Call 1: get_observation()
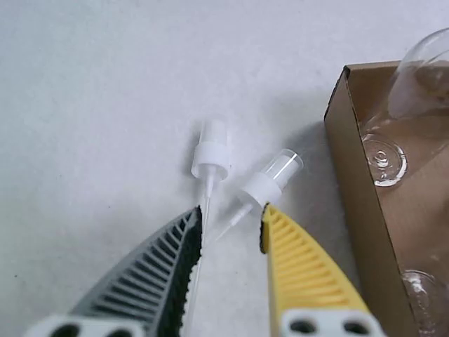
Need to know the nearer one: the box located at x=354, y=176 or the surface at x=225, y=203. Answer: box located at x=354, y=176
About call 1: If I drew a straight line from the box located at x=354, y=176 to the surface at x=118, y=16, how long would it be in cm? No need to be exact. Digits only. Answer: 27
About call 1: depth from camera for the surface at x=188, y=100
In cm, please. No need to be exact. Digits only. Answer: 25
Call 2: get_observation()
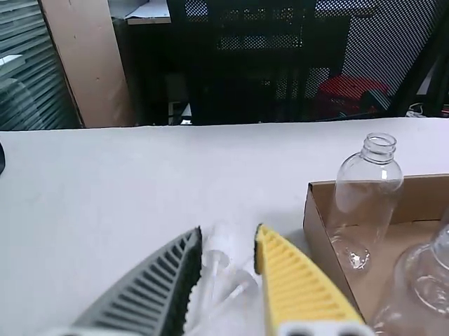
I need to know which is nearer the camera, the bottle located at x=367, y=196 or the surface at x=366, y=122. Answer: bottle located at x=367, y=196
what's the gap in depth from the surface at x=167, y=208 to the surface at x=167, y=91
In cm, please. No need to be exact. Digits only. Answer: 160
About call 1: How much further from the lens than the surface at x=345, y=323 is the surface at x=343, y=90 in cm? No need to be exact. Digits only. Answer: 11
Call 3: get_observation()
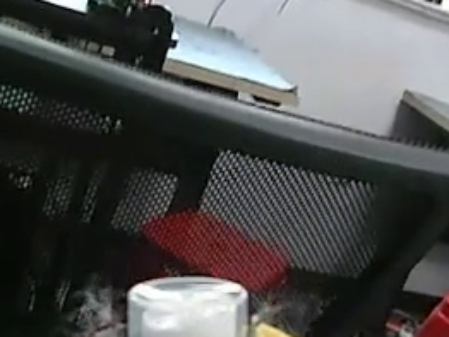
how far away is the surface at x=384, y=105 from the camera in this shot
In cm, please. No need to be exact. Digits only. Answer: 234
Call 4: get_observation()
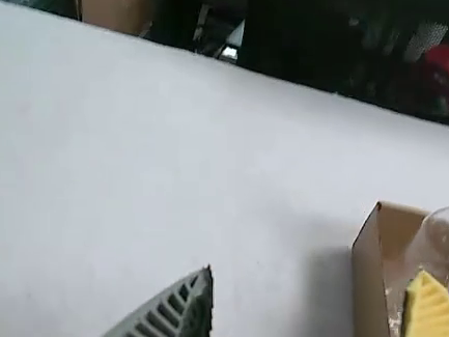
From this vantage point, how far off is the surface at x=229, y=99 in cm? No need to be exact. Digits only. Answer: 49
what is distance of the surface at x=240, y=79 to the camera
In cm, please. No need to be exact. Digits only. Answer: 53
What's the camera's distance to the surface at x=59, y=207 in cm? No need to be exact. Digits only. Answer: 35
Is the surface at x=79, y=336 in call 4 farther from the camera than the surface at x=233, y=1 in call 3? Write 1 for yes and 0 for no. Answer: 0
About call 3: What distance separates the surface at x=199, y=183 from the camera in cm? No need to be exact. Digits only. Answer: 46
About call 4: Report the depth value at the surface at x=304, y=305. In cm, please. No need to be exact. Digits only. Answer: 32
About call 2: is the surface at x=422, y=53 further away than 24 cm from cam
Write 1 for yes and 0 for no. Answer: 1
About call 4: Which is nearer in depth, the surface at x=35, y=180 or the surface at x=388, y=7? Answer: surface at x=35, y=180
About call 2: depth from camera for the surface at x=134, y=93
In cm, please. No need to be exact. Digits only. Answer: 158
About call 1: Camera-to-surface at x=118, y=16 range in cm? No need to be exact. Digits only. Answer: 31
